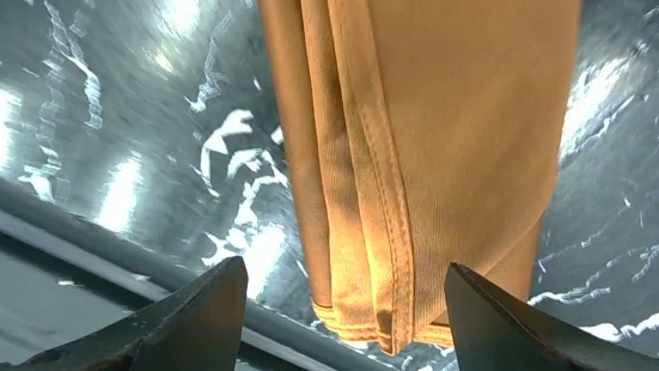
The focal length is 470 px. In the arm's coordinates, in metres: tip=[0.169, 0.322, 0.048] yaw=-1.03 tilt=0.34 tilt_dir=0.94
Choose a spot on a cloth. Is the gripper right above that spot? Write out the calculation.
Cloth: at (422, 38)
Where the gripper would land: (348, 243)
Gap right in the image ≈ 0.021 m
Gap up in the image ≈ 0.068 m
Image right, in the arm's axes = (cos(yaw), sin(yaw)) = (cos(-1.03), sin(-1.03)) = (0.515, -0.857)
Image up, in the arm's axes = (-sin(yaw), cos(yaw)) = (0.857, 0.515)
Move = gap right * image right + gap up * image up = 0.021 * (0.515, -0.857) + 0.068 * (0.857, 0.515) = (0.069, 0.017) m
Target = tip + move = (0.169, 0.322) + (0.069, 0.017) = (0.238, 0.339) m
Distance to move = sqrt(0.069^2 + 0.017^2) = 0.071 m
Lined up (within 0.02 m)? 0.071 >= 0.02, so no
